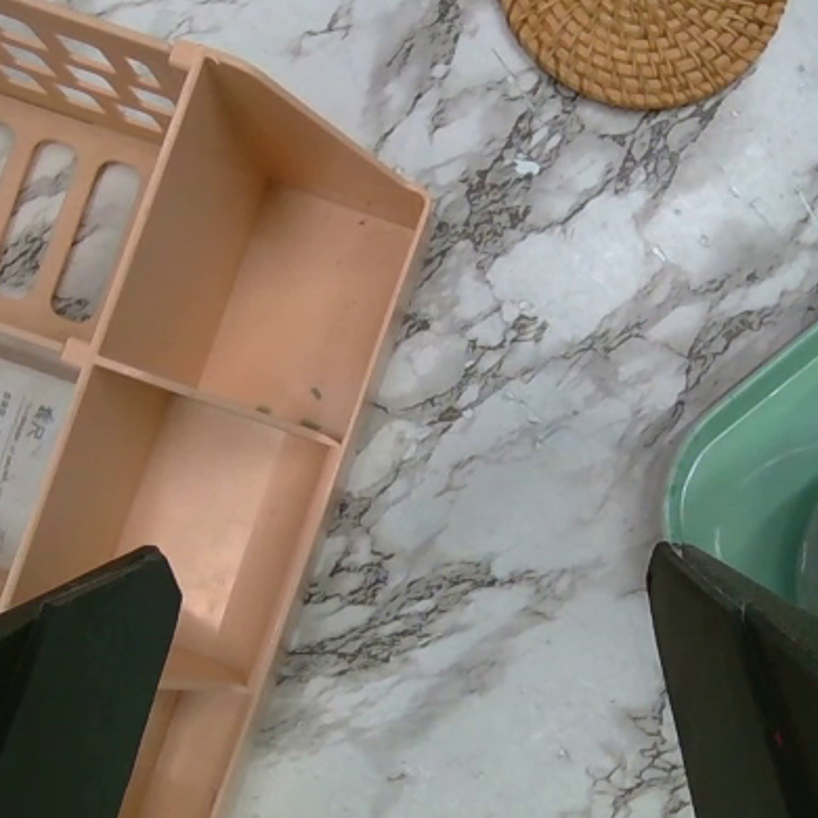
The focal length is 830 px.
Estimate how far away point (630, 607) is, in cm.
29.3
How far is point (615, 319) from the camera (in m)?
0.295
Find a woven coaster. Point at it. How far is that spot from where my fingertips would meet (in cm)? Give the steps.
Where the fingertips would meet: at (410, 564), depth ≈ 14.9 cm
Woven coaster: at (636, 26), depth ≈ 29.3 cm
Ahead = object depth − fingertip depth = 29.3 − 14.9 = 14.4 cm
Right of the fingertips ≈ 7.4 cm
Down from the fingertips ≈ -17.5 cm
Straight-line distance = √(ahead² + right² + down²) = √(14.4² + 7.4² + (-17.5)²) = 23.8 cm
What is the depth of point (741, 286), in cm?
29.6
